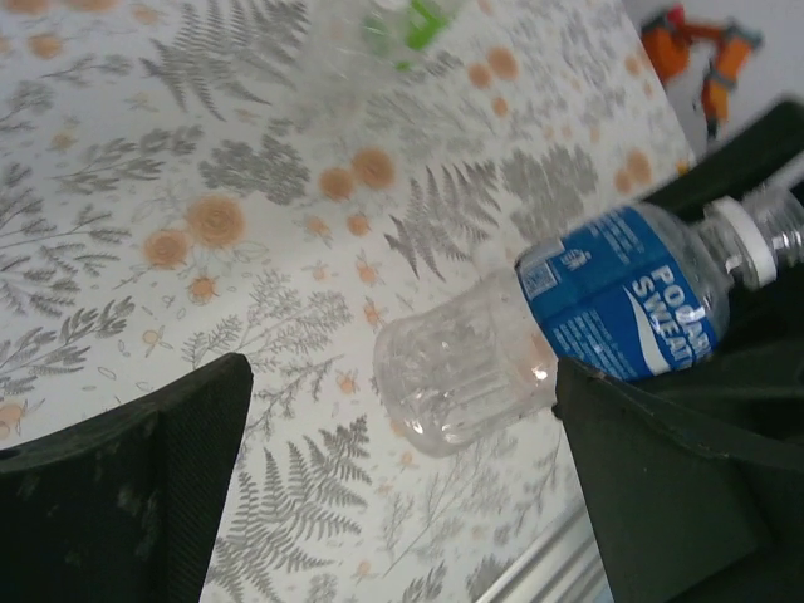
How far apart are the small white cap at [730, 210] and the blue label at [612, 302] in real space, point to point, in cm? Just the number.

5.8

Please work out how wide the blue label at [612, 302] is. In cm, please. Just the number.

4.5

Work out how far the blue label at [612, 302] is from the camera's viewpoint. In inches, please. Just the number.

6.2

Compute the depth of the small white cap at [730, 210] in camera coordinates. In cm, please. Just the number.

17.0

